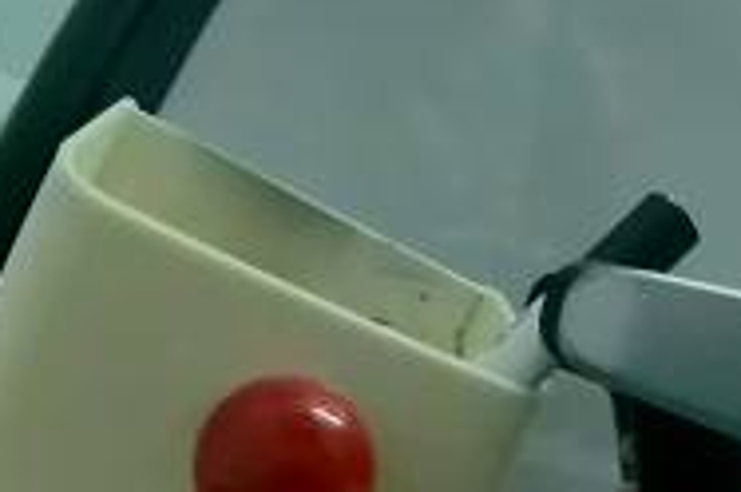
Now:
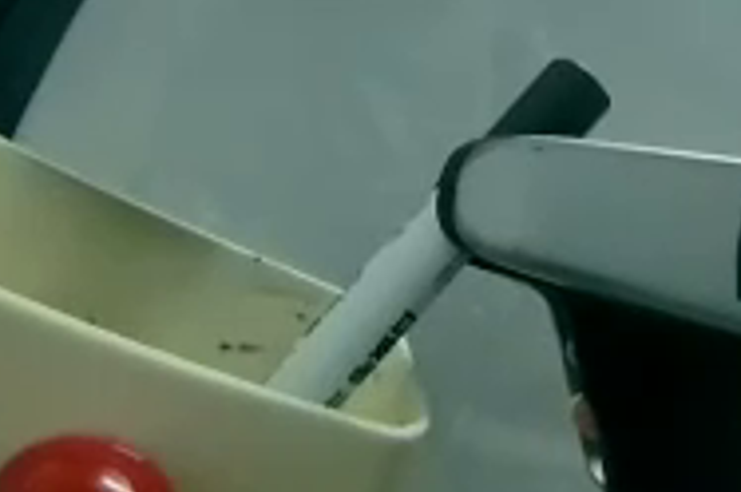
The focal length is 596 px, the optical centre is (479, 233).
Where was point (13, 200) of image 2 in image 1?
[184, 178]
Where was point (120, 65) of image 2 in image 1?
[250, 64]
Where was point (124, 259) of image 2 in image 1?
[277, 238]
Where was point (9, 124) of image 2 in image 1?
[147, 113]
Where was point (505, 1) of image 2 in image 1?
[587, 19]
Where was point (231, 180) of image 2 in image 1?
[346, 173]
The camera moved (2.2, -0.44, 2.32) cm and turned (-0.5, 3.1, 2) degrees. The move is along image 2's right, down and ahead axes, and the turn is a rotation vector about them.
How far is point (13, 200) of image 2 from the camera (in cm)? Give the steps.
In image 1: (184, 178)
Lens distortion: too large to triangulate
Depth ~ 12.0 cm
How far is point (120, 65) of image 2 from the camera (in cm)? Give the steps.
In image 1: (250, 64)
Lens distortion: too large to triangulate
Depth ~ 17.7 cm
